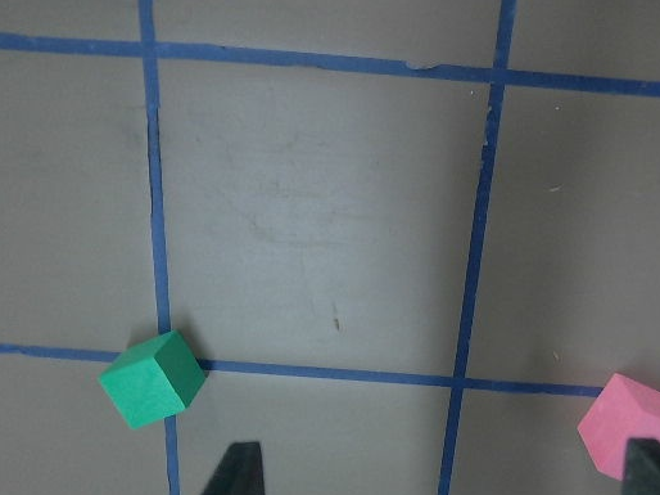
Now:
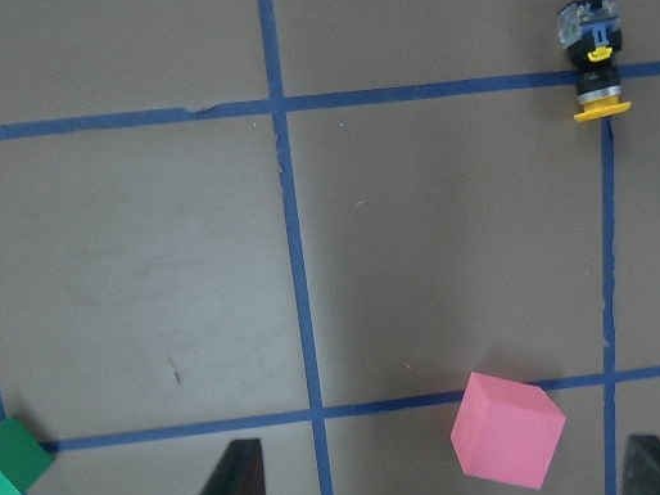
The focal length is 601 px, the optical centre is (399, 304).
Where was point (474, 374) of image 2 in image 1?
[617, 375]
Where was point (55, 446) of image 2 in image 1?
[210, 365]
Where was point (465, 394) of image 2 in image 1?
[603, 391]
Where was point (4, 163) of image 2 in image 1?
[217, 87]
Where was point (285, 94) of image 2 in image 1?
[510, 66]
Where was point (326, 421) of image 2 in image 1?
[465, 390]
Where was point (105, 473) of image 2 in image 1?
[250, 398]
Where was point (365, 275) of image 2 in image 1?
[539, 262]
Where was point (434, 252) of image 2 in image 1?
[613, 252]
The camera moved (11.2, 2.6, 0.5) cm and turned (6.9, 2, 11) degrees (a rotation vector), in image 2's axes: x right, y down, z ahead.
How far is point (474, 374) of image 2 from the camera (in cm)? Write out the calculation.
Same point in image 1: (617, 375)
Lens distortion: small
Without the rotation = (617, 375) rotated by (-6.9, -2, -11) degrees = (614, 406)
Disparity in x = 614 - 474 = 140 px
Pixels from centre = 614 - 399 = 215 px
Depth = (focal length * move right - pixels from centre * move ahead) / disparity = (601 * 11.2 - 215 * 0.5) / 140 = (6731.2 - 107.5) / 140 = 6623.7 / 140 = 47.3 cm
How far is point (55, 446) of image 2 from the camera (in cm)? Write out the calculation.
Same point in image 1: (210, 365)
Lens distortion: small
Without the rotation = (210, 365) rotated by (-6.9, -2, -11) degrees = (205, 479)
Disparity in x = 205 - 55 = 150 px
Pixels from centre = 205 - 399 = -194 px
Depth = (focal length * move right - pixels from centre * move ahead) / disparity = (601 * 11.2 - (-194) * 0.5) / 150 = (6731.2 - (-97)) / 150 = 6828.2 / 150 = 45.5 cm
